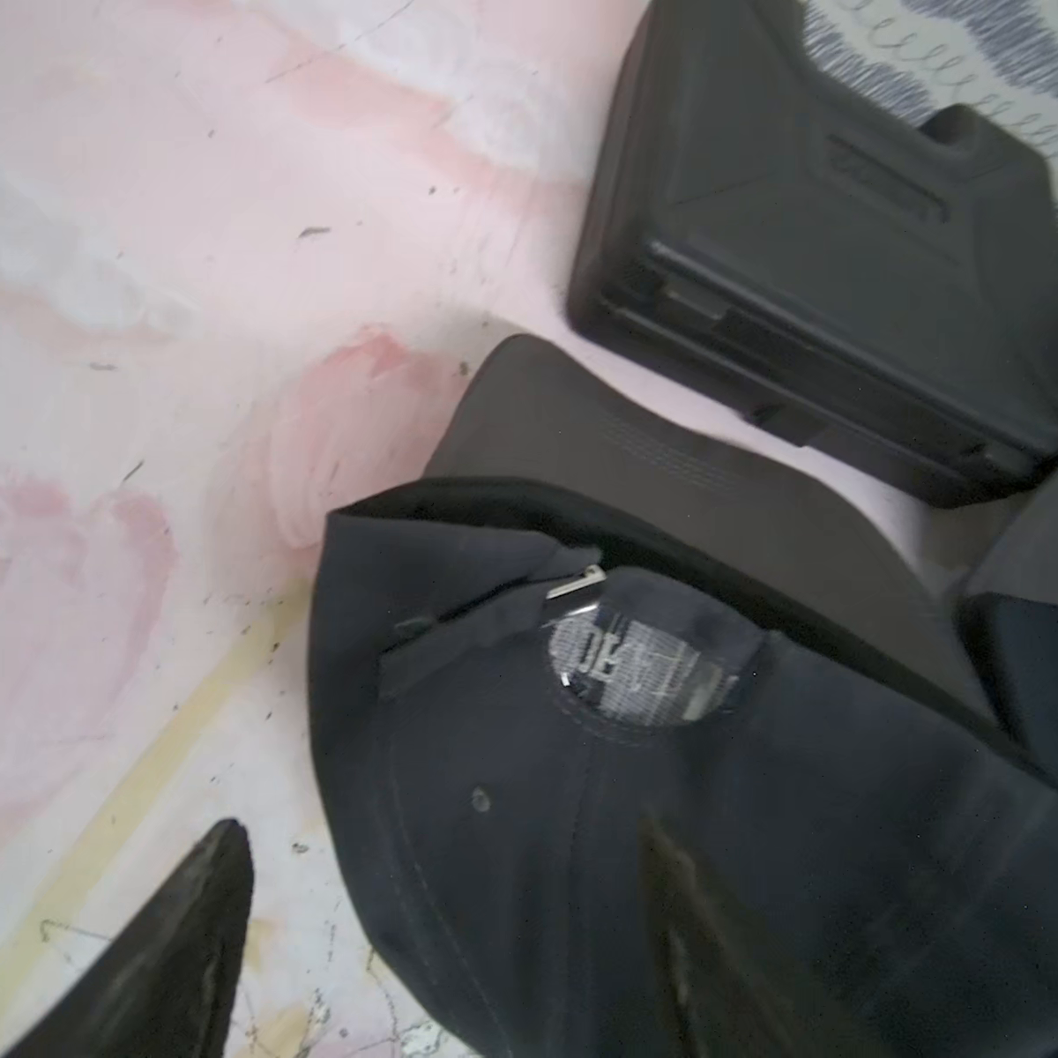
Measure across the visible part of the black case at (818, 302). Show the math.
Real span: about 14.7 cm
Edge pixels: (756, 423), (911, 127)
Apparent span = sqrt((911 - 756)^2 + (423 - 127)^2) = 334 px
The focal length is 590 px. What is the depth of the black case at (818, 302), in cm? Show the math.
Depth = focal length * real span / apparent span = 590 * 14.7 / 334 = 26.0 cm
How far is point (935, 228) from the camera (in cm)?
26.3
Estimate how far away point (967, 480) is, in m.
0.27
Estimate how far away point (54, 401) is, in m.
0.21
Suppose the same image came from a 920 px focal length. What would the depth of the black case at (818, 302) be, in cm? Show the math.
Depth = focal length * real span / apparent span = 920 * 14.7 / 334 = 40.5 cm
